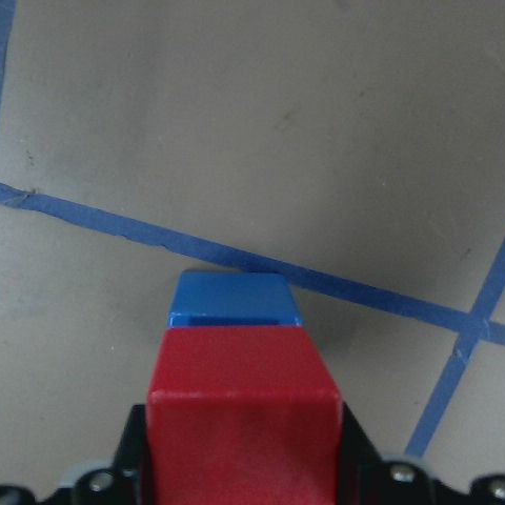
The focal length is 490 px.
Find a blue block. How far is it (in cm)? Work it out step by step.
Pixel: (211, 299)
Edges: (174, 299), (293, 299)
Apparent size = 293 - 174 = 119 px
Actual size ~ 4.7 cm
Distance from the camera = focal length * actual size / apparent size = 490 * 4.7 / 119 = 19.4 cm
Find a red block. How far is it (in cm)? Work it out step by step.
Pixel: (244, 399)
Edges: (147, 415), (340, 415)
Apparent size = 340 - 147 = 193 px
Actual size ~ 5.1 cm
Distance from the camera = focal length * actual size / apparent size = 490 * 5.1 / 193 = 12.9 cm
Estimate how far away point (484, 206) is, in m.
0.214
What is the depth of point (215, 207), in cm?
21.9
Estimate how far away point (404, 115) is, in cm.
20.5
